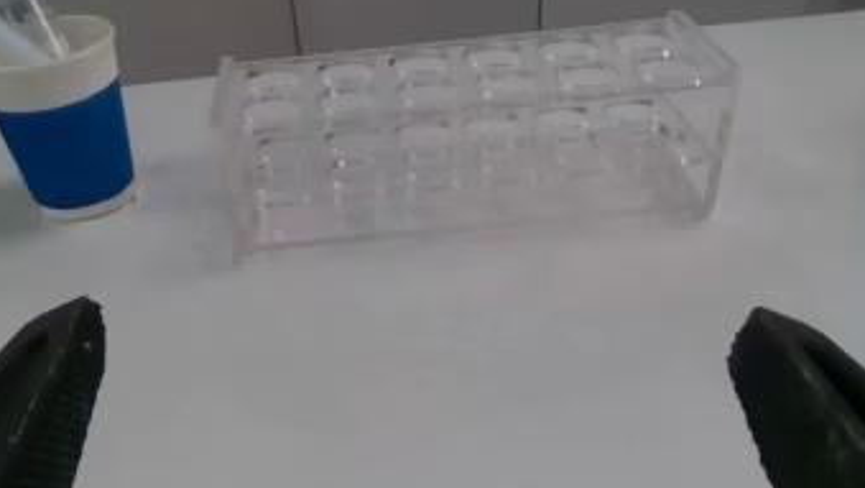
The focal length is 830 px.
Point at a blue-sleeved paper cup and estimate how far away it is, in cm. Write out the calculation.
Position in the image: (57, 103)
Edge pixels: (45, 65), (95, 215)
Apparent size = √((95 − 45)² + (215 − 65)²) = 158 px
Actual size ≈ 8.6 cm
Distance from the camera = focal length × actual size / apparent size = 830 × 8.6 / 158 = 45.2 cm
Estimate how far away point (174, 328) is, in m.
0.38
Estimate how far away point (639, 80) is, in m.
0.38
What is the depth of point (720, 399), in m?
0.31
